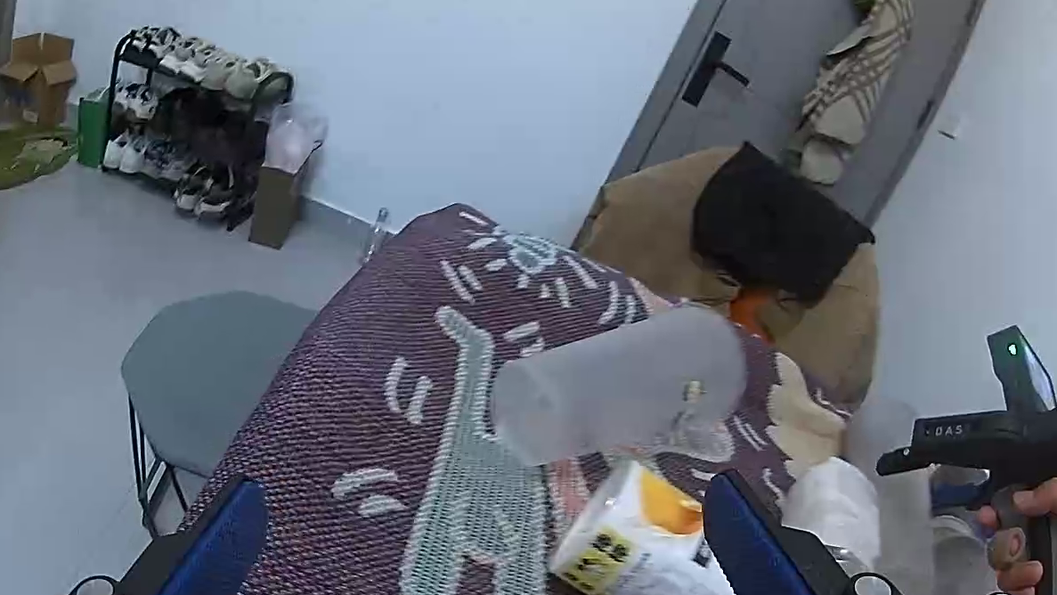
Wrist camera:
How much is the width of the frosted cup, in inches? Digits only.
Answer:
2.7
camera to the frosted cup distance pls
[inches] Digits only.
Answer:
11.5
